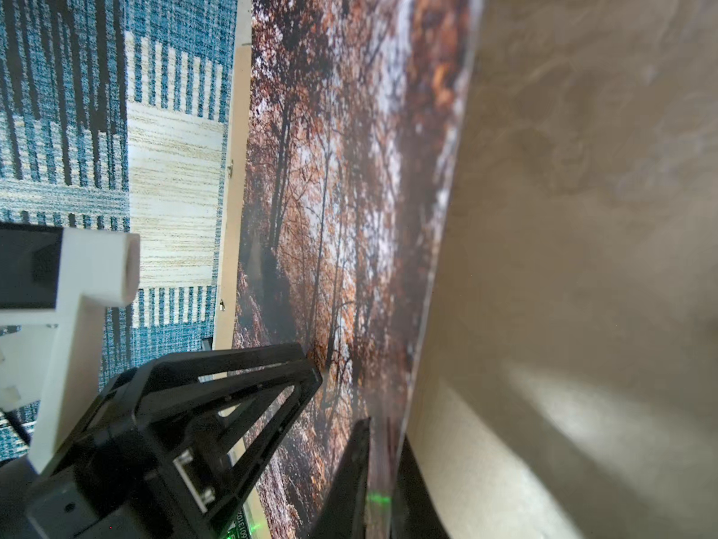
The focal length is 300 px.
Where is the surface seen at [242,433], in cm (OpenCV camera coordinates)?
(-7.2, 9.5, 19.4)

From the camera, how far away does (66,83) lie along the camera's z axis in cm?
36.3

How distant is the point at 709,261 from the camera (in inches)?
2.21

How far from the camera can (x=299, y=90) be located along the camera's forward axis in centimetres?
16.1

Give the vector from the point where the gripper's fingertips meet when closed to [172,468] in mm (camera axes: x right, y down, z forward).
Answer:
(-81, 27, 36)

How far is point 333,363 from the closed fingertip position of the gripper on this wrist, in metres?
0.074

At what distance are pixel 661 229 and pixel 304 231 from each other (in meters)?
0.150

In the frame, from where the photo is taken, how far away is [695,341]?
0.058 metres

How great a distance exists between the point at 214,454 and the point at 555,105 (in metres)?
0.187

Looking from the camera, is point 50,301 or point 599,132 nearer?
point 599,132

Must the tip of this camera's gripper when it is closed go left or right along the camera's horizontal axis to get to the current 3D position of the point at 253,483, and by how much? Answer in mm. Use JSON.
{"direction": "left", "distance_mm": 56}

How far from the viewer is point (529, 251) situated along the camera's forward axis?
85mm

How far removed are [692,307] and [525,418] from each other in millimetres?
49

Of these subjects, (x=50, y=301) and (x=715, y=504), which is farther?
(x=50, y=301)

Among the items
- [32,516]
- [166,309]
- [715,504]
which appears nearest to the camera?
[715,504]

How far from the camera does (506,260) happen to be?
0.091 meters

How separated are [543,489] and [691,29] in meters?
0.110

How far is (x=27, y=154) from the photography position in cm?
37.3

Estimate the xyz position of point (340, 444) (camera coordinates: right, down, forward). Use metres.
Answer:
(-0.009, 0.088, 0.166)

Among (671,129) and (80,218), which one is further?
(80,218)

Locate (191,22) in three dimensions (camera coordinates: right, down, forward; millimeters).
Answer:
(-210, -293, 393)

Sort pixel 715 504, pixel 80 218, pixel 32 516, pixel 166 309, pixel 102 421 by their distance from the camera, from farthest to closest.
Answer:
pixel 166 309
pixel 80 218
pixel 102 421
pixel 32 516
pixel 715 504

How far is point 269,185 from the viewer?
0.213 meters

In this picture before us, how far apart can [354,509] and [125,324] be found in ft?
1.917

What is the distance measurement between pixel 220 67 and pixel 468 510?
52.1 centimetres

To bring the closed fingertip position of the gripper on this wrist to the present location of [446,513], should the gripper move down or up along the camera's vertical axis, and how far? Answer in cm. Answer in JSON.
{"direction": "down", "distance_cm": 3.7}

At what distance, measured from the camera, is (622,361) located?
0.068 meters
